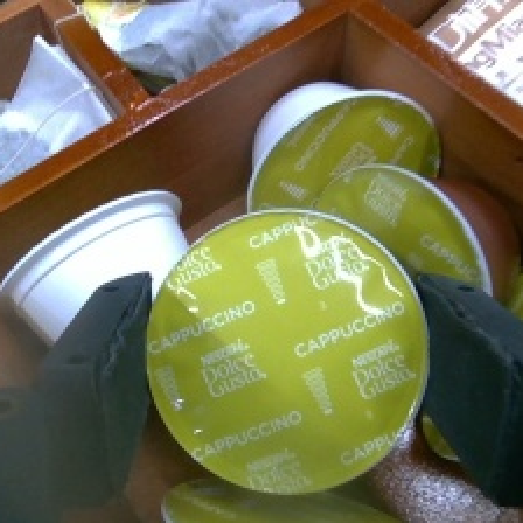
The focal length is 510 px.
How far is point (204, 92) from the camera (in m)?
0.127
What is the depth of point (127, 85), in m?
0.130
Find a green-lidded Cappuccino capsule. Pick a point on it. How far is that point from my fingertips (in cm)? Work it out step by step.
Where the fingertips would meet: at (279, 309), depth: about 11.2 cm
Green-lidded Cappuccino capsule: at (290, 342), depth: about 8.5 cm
Forward = object depth - fingertip depth = 8.5 - 11.2 = -2.7 cm
Right of the fingertips: about 0.0 cm
Down from the fingertips: about 0.4 cm
Total distance = sqrt(forward^2 + right^2 + down^2) = sqrt((-2.7)^2 + 0.0^2 + 0.4^2) = 2.7 cm
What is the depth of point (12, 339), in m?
0.125
